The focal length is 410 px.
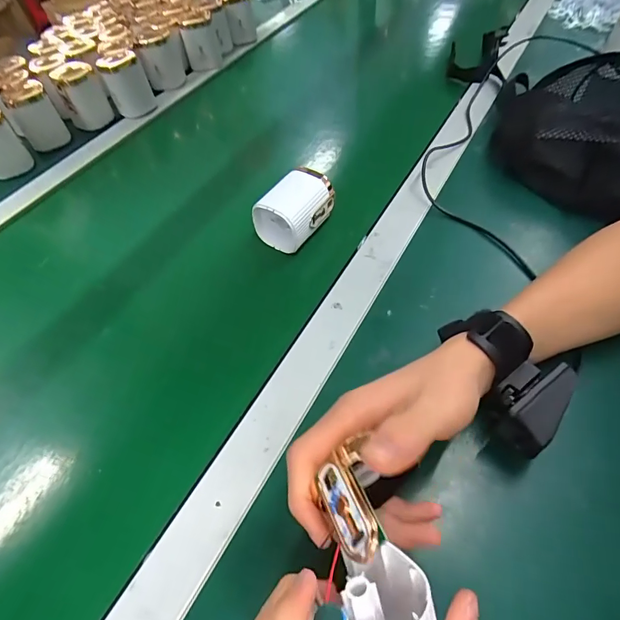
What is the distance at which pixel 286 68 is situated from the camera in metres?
0.726

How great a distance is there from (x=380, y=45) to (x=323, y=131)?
0.701ft

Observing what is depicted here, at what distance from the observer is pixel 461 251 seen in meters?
0.398

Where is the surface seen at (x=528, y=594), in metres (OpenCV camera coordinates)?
(0.152, 0.198, 0.284)

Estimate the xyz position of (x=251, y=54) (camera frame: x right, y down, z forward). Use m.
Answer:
(-0.101, -0.440, 0.705)

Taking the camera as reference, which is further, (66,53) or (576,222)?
(66,53)

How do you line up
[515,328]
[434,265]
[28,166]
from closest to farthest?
[515,328] → [434,265] → [28,166]

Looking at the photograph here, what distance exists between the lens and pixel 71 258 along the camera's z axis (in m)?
0.770

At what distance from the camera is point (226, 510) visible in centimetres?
27.7

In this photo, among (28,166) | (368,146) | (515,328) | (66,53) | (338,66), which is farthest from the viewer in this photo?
(368,146)

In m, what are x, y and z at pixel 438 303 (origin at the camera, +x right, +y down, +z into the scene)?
(0.115, -0.005, 0.366)

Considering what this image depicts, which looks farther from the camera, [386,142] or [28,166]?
[386,142]

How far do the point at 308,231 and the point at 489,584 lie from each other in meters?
0.327

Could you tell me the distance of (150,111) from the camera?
2.020ft

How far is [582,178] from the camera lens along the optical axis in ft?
1.339

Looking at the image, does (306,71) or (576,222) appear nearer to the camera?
(576,222)

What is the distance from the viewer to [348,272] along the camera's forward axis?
39.1 cm

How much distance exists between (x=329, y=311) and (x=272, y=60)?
565 millimetres

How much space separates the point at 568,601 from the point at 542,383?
0.488 ft

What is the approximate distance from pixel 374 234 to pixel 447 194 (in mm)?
96

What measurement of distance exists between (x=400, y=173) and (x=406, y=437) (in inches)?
28.73

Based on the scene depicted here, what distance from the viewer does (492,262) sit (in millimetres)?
385

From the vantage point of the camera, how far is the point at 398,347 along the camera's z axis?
34.9 centimetres
